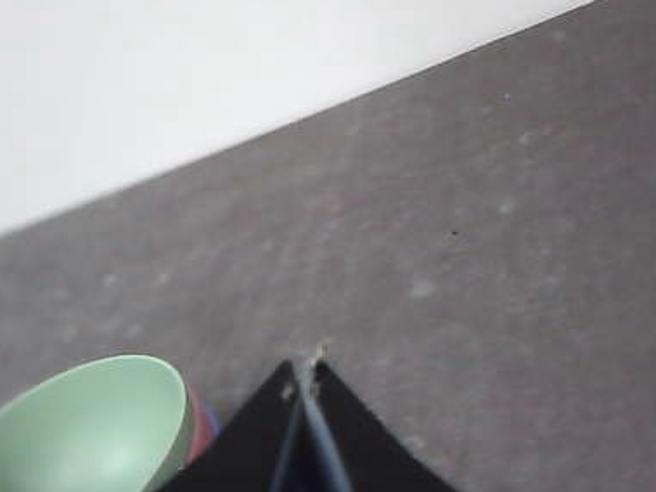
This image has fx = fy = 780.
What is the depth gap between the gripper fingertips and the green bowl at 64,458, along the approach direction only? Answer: 27 centimeters
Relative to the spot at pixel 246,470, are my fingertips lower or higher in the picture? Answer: higher
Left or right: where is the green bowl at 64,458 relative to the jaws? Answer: left
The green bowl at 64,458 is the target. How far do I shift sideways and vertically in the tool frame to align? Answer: left: 14 centimeters, then down: 22 centimeters
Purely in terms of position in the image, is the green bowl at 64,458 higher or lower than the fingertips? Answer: lower
